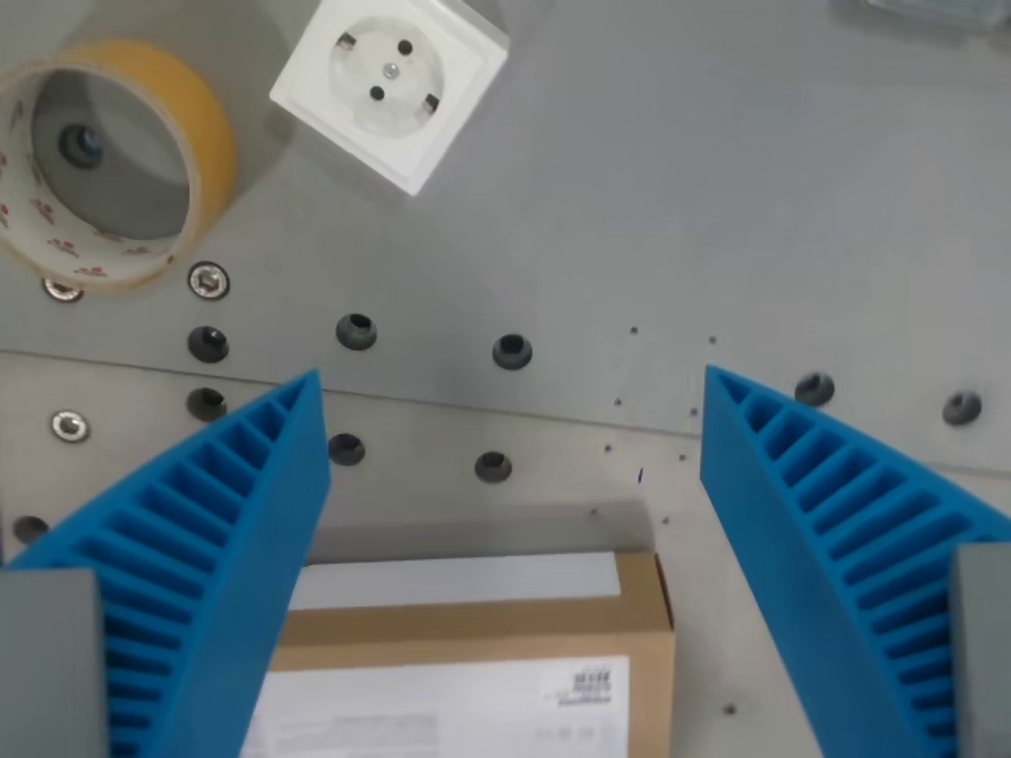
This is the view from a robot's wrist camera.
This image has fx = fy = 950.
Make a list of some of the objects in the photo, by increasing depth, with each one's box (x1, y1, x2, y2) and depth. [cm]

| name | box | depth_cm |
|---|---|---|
| white power socket | [270, 0, 509, 194] | 35.1 |
| yellow tape roll | [0, 39, 237, 292] | 37.5 |
| metal screw | [188, 262, 231, 300] | 41.6 |
| metal screw | [43, 280, 84, 303] | 41.7 |
| cardboard box | [243, 553, 675, 758] | 42.9 |
| metal screw | [51, 411, 90, 444] | 44.6 |

